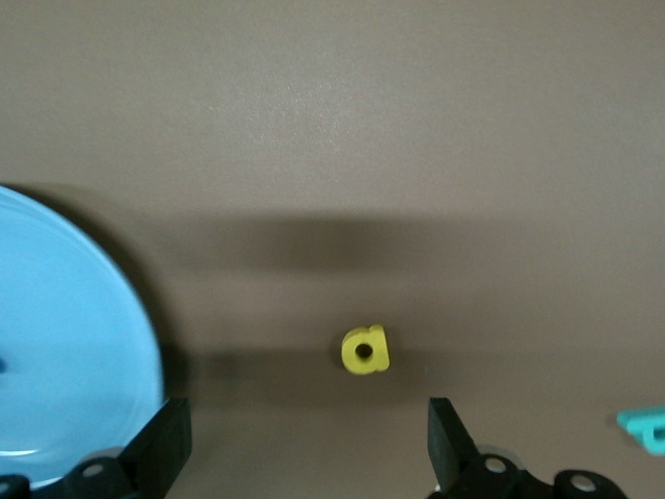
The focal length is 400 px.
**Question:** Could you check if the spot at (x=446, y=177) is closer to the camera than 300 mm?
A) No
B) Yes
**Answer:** B

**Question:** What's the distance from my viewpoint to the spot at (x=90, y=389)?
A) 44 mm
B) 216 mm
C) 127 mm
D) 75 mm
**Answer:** B

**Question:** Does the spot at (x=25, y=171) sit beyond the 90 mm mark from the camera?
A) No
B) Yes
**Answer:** B

